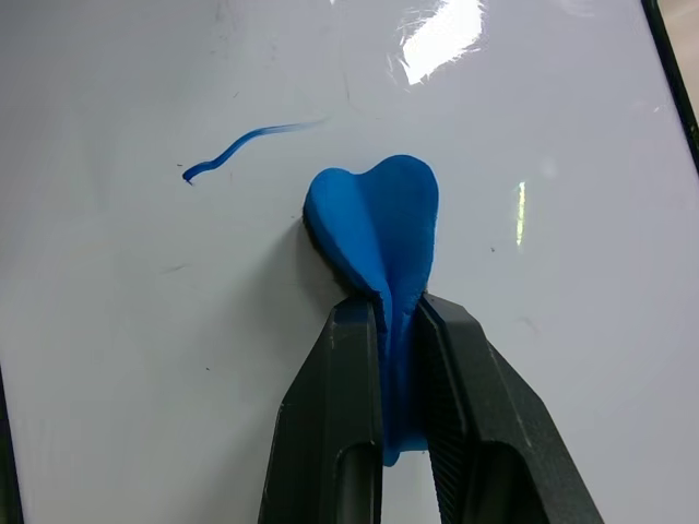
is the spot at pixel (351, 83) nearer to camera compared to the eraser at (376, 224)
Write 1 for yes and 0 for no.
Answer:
0
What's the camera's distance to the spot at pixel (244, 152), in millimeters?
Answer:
112 millimeters
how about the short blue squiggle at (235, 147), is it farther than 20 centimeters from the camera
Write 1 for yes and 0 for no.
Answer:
0
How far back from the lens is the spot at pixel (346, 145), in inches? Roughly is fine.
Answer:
5 inches
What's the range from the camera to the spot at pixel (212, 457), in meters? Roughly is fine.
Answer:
0.09 meters
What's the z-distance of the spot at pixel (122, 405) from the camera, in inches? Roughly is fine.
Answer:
4 inches
